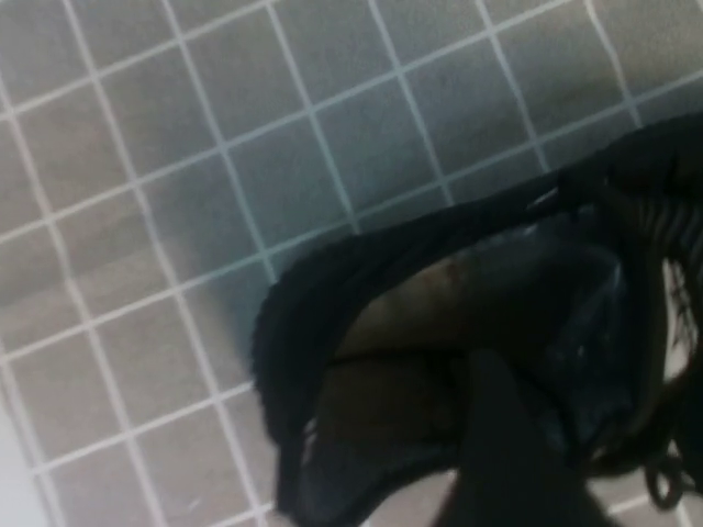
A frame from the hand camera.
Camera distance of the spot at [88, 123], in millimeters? Somewhere near 280 mm.
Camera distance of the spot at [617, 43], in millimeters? Somewhere near 265 mm.
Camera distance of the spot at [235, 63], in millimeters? Somewhere near 276 mm.
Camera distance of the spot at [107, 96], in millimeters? Somewhere near 280 mm.
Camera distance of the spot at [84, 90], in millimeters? Somewhere near 280 mm.
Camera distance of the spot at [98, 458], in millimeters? Somewhere near 275 mm.
